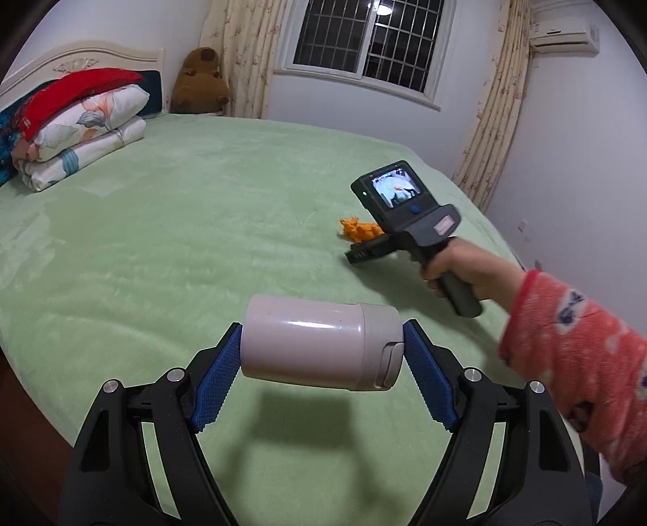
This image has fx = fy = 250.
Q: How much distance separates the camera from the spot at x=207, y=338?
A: Approximately 21.0 cm
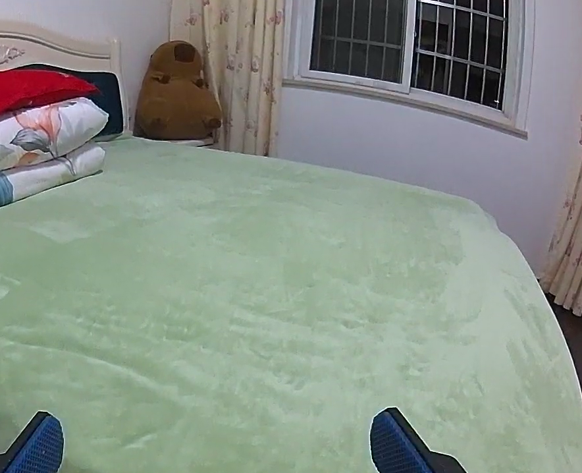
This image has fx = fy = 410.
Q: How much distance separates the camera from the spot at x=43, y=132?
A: Approximately 109.9 cm
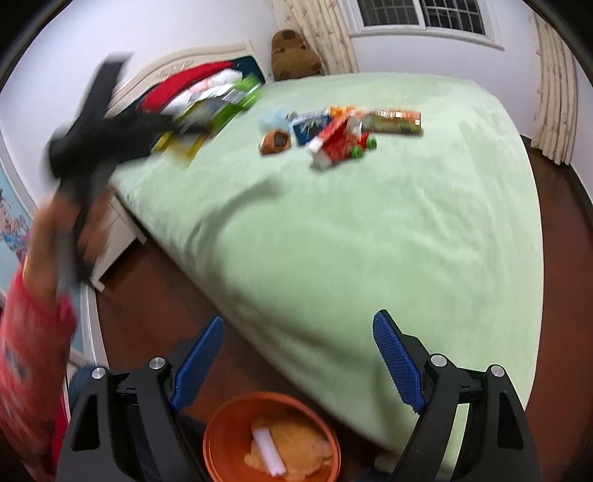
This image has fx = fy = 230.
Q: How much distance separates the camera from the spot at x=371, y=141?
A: Approximately 28.5 cm
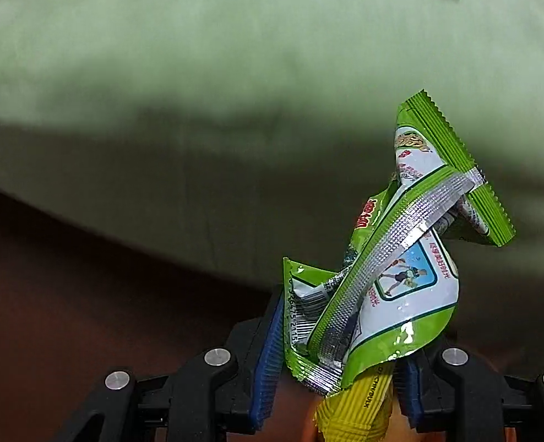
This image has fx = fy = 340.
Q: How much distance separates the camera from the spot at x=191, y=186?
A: Approximately 25.6 cm
